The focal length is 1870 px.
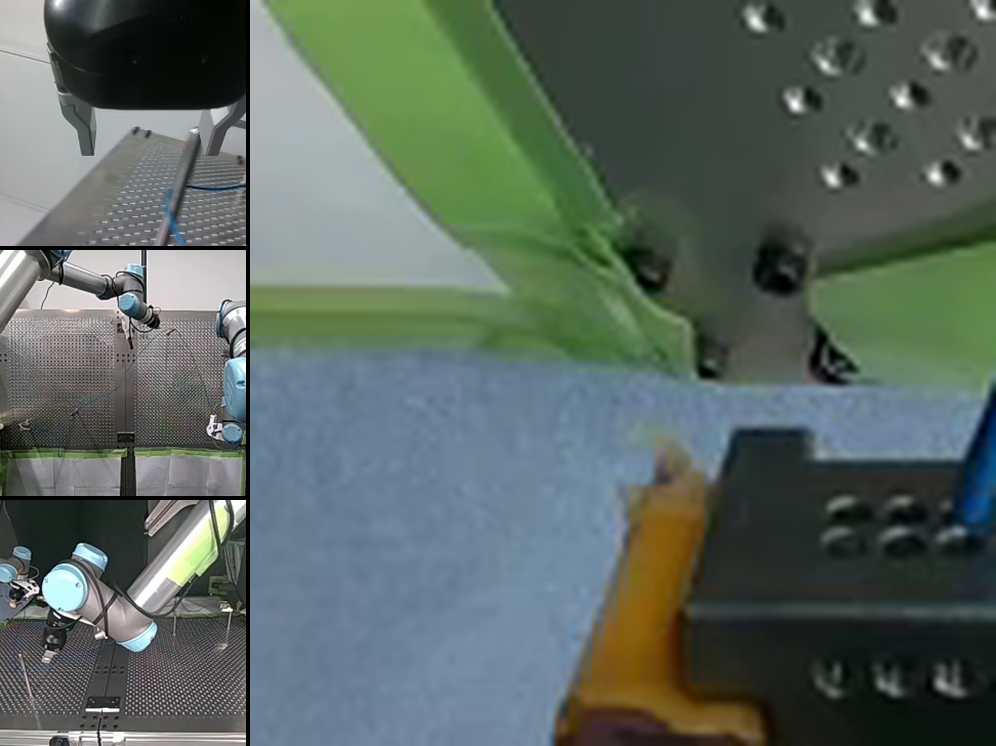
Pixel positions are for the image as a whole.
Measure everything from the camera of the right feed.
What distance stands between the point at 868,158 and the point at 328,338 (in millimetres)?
175

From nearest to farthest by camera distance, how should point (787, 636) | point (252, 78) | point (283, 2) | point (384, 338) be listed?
point (787, 636), point (283, 2), point (252, 78), point (384, 338)

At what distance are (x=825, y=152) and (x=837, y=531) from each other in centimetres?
23.1

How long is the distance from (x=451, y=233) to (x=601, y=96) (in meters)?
0.07

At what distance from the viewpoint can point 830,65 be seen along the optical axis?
1.051ft

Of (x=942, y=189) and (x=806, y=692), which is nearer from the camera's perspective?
(x=806, y=692)

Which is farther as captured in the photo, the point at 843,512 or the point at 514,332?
the point at 514,332

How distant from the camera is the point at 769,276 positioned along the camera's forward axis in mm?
370

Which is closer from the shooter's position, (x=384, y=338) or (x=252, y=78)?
(x=252, y=78)

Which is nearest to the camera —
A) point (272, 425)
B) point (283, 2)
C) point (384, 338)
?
point (283, 2)

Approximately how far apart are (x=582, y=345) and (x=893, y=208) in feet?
0.33

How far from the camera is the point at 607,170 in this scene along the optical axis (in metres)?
0.37

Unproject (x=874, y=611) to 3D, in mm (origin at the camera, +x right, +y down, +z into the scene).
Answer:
(14, 14, 107)

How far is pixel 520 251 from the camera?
1.326ft

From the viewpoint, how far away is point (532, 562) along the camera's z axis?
51.7cm

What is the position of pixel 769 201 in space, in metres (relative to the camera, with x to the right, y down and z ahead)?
(0.027, -0.032, 0.357)

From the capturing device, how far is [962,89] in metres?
0.31

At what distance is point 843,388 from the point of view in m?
0.41

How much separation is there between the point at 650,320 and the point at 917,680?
0.957 feet

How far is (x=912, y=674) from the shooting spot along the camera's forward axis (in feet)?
0.35

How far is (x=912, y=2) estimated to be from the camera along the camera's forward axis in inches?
11.79

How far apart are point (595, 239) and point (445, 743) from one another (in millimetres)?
235

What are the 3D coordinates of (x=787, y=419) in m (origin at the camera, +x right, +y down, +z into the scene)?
(0.037, 0.011, 0.433)
